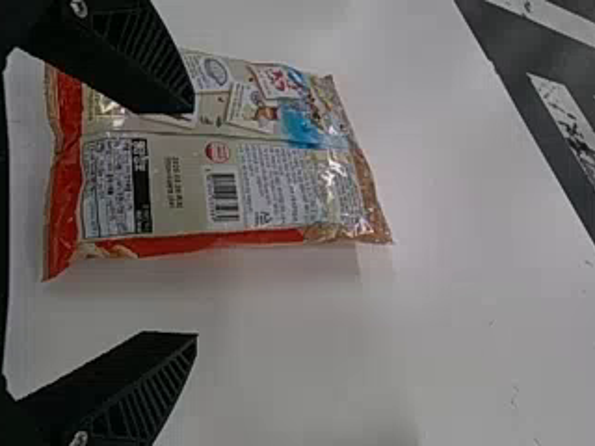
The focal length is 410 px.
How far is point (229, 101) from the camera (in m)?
0.280
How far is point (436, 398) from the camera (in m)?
0.280
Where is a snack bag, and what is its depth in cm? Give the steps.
Pixel: (242, 171)
Edges: (53, 171), (356, 139)
Size in the image = √((356 − 53)² + (171 − 139)²) = 305 px
Actual size ≈ 20.4 cm
Distance = focal length × actual size ÷ size in the image = 410 × 20.4 ÷ 305 = 27.4 cm
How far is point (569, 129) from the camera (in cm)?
248.5
